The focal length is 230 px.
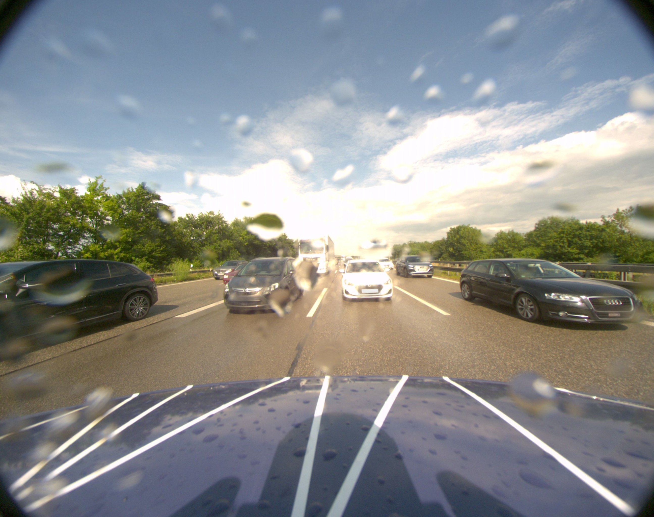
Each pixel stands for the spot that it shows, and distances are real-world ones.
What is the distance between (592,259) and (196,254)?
5235 centimetres

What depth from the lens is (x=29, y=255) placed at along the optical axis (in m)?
13.2

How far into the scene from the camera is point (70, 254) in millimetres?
16013

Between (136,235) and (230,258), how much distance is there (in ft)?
42.0

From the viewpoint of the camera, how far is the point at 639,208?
91.1 ft

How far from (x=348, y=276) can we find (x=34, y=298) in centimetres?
761

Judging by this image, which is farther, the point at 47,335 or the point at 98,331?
the point at 98,331

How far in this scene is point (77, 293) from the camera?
15.9 ft

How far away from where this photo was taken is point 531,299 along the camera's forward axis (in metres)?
5.13

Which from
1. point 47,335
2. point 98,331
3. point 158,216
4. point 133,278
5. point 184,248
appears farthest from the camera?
point 184,248

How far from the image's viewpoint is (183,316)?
7016 millimetres

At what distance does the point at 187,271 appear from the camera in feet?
62.1

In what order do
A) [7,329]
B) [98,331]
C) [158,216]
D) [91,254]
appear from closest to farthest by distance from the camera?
[7,329]
[98,331]
[91,254]
[158,216]

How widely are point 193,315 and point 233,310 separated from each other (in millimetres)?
1904

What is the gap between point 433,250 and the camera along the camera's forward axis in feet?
261

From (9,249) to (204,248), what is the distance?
66.5 ft

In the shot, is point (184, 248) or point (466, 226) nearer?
point (184, 248)

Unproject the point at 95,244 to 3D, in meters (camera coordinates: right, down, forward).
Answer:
(-18.19, -1.31, 17.95)

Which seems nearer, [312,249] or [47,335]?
[47,335]

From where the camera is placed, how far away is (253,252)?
4476 cm

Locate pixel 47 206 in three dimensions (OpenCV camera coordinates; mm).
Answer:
(-17620, -3416, 14395)

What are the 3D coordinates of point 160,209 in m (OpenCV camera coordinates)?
(-15.65, -4.76, 21.36)

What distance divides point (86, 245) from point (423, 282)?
2485 centimetres
